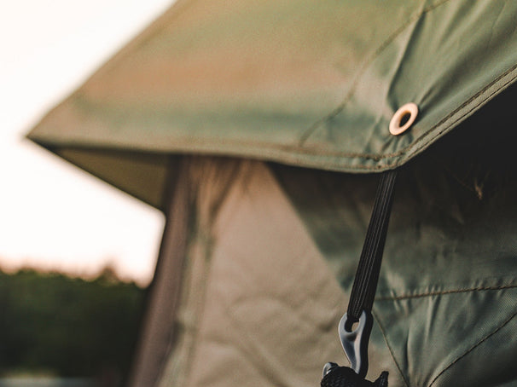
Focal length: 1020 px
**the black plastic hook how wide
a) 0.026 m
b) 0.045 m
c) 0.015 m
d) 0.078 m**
c) 0.015 m

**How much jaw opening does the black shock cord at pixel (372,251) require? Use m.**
0.011 m

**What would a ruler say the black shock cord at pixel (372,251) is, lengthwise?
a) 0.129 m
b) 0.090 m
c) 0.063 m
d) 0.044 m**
b) 0.090 m

